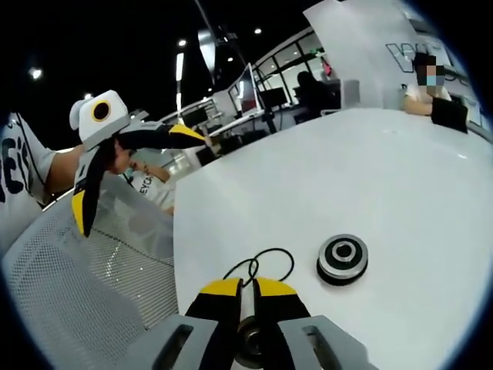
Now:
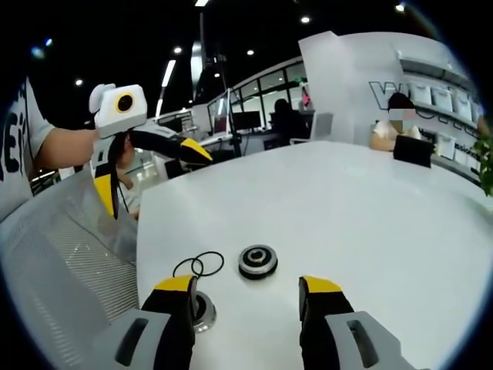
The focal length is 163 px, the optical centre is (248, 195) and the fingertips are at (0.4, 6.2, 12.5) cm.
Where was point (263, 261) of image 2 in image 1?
[352, 260]
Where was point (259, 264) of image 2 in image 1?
[347, 264]
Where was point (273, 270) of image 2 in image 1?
[363, 271]
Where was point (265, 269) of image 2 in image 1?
[355, 271]
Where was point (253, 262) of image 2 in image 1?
[340, 261]
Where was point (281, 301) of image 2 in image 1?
[375, 314]
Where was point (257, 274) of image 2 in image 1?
[344, 279]
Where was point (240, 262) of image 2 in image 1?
[321, 261]
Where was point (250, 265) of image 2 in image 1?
[336, 266]
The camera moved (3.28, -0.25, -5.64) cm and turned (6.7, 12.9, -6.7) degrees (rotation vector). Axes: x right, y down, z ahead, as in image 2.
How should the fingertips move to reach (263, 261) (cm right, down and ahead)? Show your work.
Same point in image 1: (352, 260)
Lens distortion: too large to triangulate
Depth: about 16.1 cm
Right of the camera: about 1.6 cm
Down from the camera: about 6.9 cm
Offset = (right, down, depth) - fingertips = (1.6, 6.9, 16.1) - (0.4, 6.2, 12.5) = (1.2, 0.7, 3.6) cm
Between the fingers? no
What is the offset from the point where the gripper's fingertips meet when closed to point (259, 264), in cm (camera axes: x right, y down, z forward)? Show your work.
Same point in image 1: (347, 264)
Lens distortion: too large to triangulate
Depth: about 15.9 cm
Right of the camera: about 1.1 cm
Down from the camera: about 7.1 cm
Offset = (right, down, depth) - fingertips = (1.1, 7.1, 15.9) - (0.4, 6.2, 12.5) = (0.7, 0.9, 3.4) cm
Between the fingers? no
